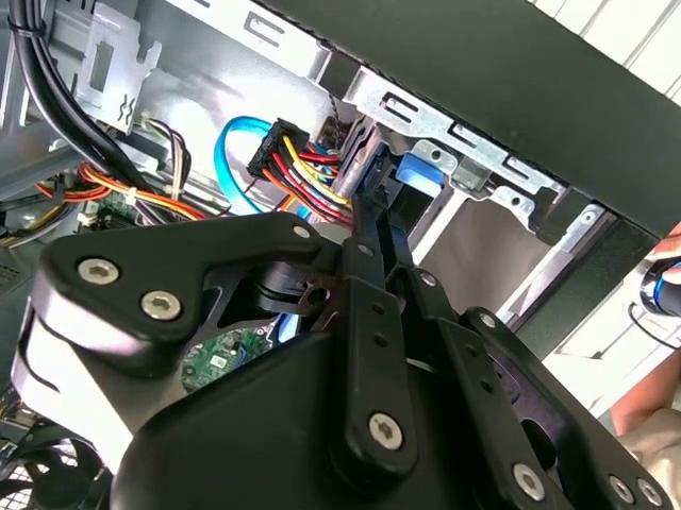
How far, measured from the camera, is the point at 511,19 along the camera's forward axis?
0.383 ft

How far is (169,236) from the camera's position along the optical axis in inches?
3.39

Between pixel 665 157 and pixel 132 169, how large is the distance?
0.235 meters

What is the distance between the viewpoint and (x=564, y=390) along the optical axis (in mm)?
101

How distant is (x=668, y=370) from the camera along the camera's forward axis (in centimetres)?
48.2

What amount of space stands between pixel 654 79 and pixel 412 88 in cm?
26.4

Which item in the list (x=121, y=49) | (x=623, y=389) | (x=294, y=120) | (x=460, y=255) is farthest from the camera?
(x=623, y=389)

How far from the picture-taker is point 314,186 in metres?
0.162

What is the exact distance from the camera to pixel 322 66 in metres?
0.128

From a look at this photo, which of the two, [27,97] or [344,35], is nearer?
[344,35]

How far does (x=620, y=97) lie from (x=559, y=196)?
3.5 cm

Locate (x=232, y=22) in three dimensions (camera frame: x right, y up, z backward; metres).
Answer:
(-0.031, 0.067, -0.122)

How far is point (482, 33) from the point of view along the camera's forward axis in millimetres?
119

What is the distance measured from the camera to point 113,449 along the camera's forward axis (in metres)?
0.065

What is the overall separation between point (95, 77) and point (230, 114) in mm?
88

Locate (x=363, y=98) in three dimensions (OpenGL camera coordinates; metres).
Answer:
(0.007, 0.048, -0.131)

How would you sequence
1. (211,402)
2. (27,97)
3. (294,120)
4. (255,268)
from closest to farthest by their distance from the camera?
(211,402), (255,268), (27,97), (294,120)

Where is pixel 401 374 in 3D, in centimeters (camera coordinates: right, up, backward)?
(1.1, -2.2, -7.7)

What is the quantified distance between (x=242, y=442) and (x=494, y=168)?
0.118 m

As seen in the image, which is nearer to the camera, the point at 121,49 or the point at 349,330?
the point at 349,330

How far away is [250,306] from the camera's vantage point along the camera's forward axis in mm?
109

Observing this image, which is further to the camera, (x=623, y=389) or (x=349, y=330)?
(x=623, y=389)
